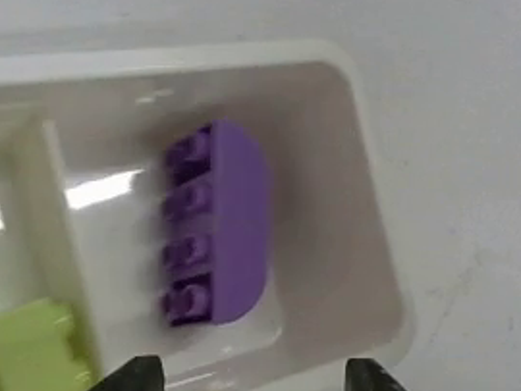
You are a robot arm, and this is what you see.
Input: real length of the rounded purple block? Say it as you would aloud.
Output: six centimetres
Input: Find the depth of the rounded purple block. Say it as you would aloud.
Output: twenty-three centimetres
